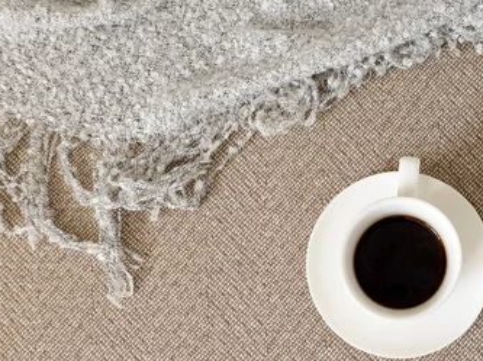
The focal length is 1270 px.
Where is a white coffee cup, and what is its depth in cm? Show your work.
Location: (411, 210)
Edge pixels: (396, 319), (411, 157)
Size in the image = sqrt((411 - 396)**2 + (319 - 157)**2) = 163 px
Actual size ~ 10.5 cm
Distance = focal length * actual size / size in the image = 1270 * 10.5 / 163 = 81.8 cm
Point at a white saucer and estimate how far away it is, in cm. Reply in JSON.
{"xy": [398, 329], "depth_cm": 83.5}
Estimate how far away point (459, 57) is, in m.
0.884
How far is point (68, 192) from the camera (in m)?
0.904
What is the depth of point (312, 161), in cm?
88.5
